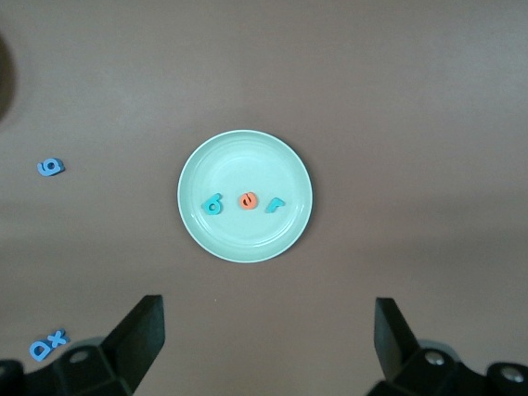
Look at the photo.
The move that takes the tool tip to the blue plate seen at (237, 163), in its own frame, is eight centimetres left, three centimetres up and thirty-nine centimetres forward.
